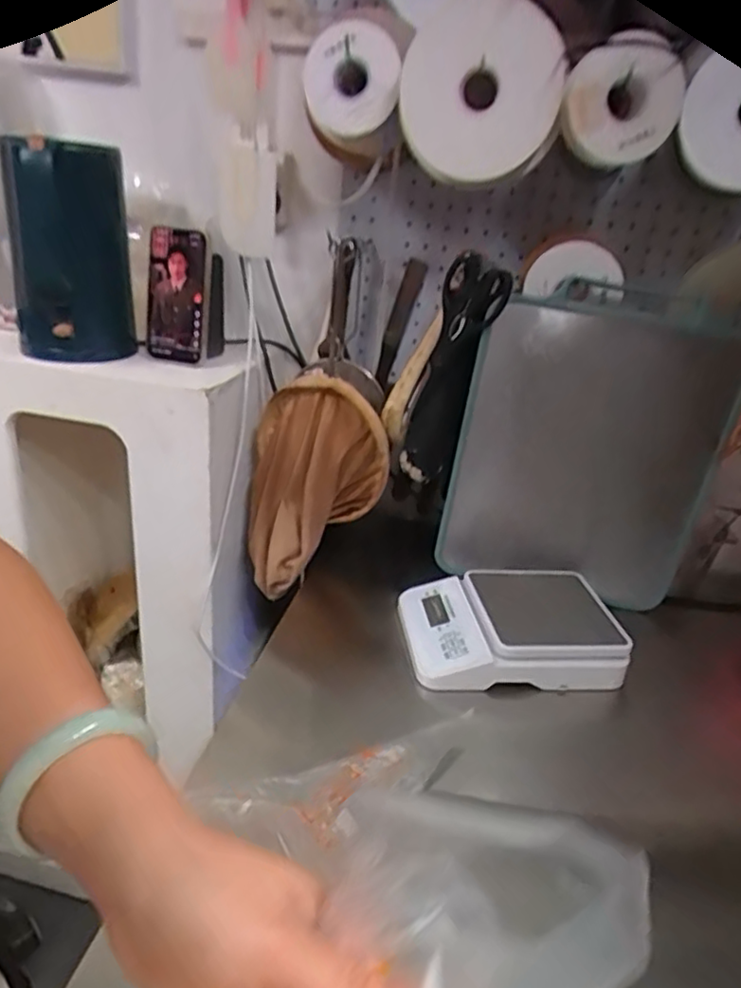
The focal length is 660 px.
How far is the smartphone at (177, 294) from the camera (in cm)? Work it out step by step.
Opposite edges: (179, 229), (173, 361)
Real size parallel to the image plane ~ 16.5 cm
Apparent size = sqrt((179 - 173)**2 + (361 - 229)**2) = 132 px
Distance = focal length * real size / apparent size = 660 * 16.5 / 132 = 82.5 cm
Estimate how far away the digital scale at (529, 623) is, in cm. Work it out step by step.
Opposite edges: (404, 640), (632, 640)
Real size parallel to the image plane ~ 25.0 cm
Apparent size = 632 - 404 = 228 px
Distance = focal length * real size / apparent size = 660 * 25.0 / 228 = 72.4 cm
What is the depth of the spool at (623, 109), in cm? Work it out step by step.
Opposite edges: (624, 31), (623, 167)
Real size parallel to the image plane ~ 13.0 cm
Apparent size = sqrt((624 - 623)**2 + (167 - 31)**2) = 136 px
Distance = focal length * real size / apparent size = 660 * 13.0 / 136 = 63.1 cm
